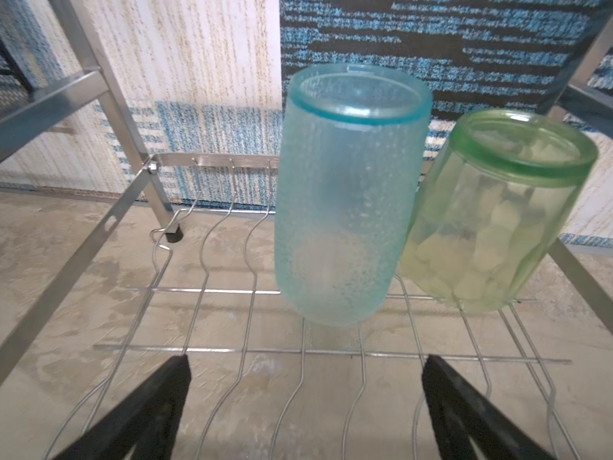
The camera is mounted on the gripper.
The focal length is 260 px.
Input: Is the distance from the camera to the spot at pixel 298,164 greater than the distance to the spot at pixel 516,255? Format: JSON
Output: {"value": false}
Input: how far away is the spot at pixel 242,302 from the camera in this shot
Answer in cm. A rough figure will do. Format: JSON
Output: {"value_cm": 23}
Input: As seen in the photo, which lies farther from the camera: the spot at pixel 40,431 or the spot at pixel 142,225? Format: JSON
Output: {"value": "spot at pixel 142,225"}
